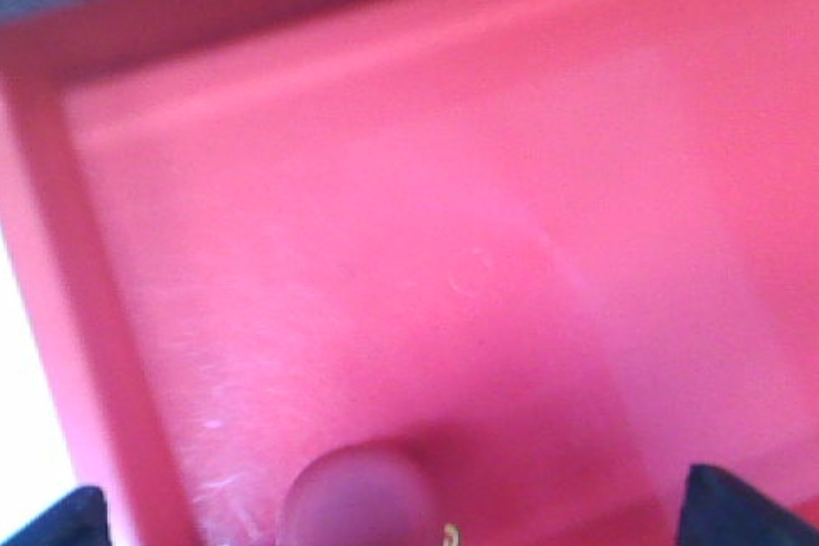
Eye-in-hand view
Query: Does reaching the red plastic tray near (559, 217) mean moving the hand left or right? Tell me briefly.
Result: Right, I think.
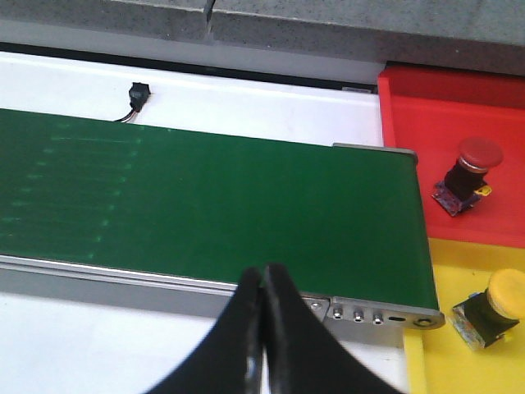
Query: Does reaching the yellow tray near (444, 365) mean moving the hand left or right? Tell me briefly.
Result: Right, I think.
